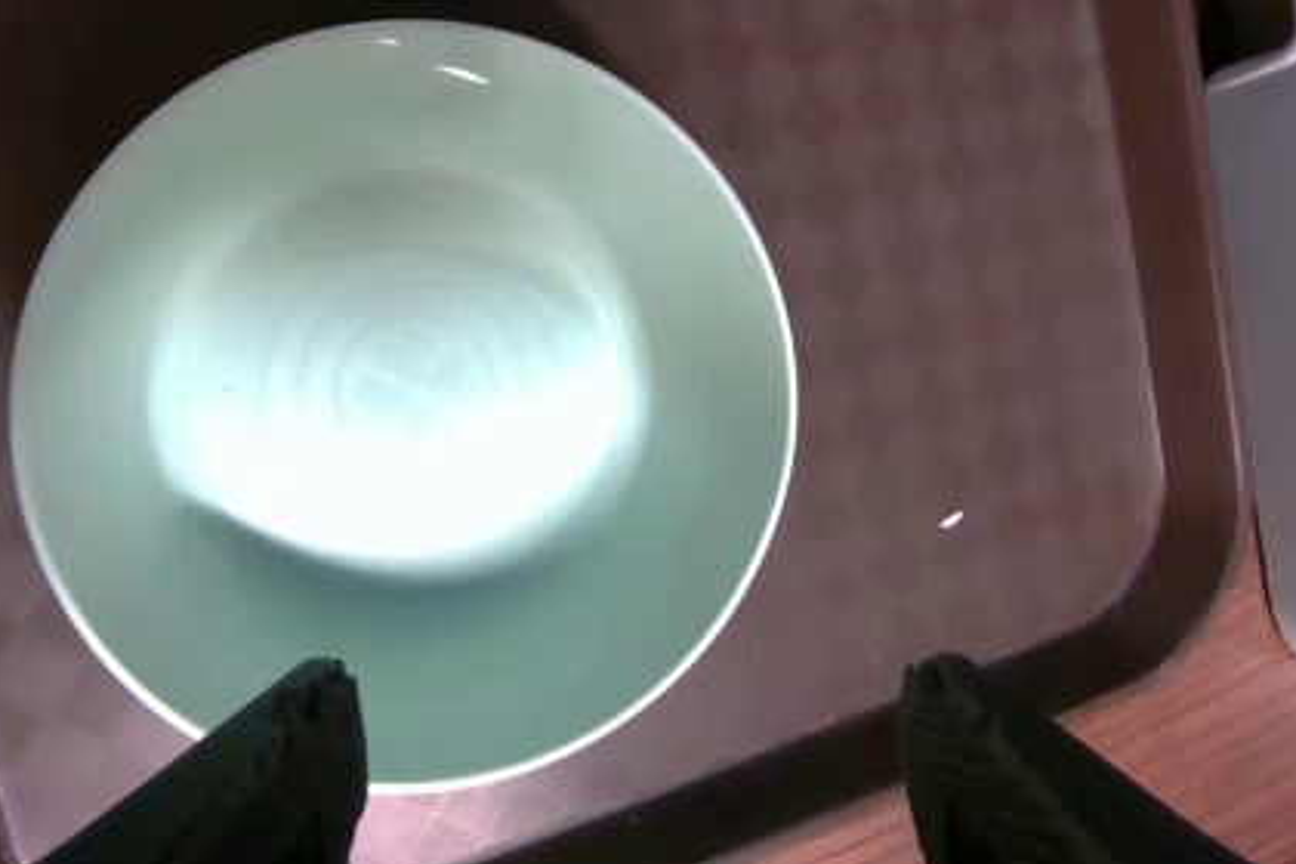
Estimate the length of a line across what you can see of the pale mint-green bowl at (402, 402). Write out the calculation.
Actual size ≈ 11.8 cm
Edge pixels: (33, 288), (778, 511)
Apparent size = √((778 − 33)² + (511 − 288)²) = 778 px
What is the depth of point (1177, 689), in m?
0.269
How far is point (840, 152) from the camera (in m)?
0.225
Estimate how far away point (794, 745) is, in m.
0.229
